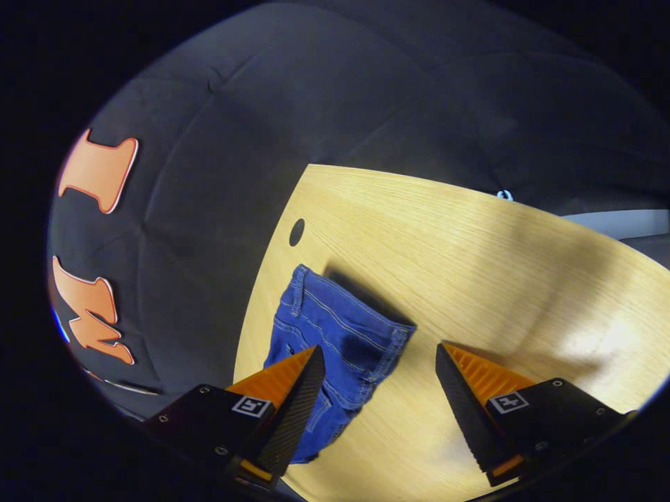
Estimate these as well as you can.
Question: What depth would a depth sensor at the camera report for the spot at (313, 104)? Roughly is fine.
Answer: 36 centimetres

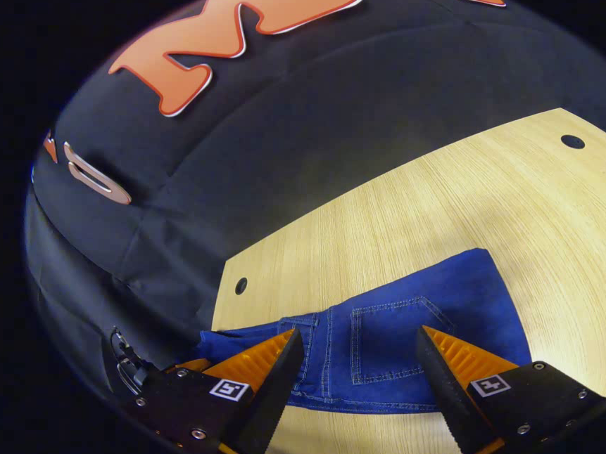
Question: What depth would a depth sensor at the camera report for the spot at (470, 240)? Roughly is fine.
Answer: 26 centimetres

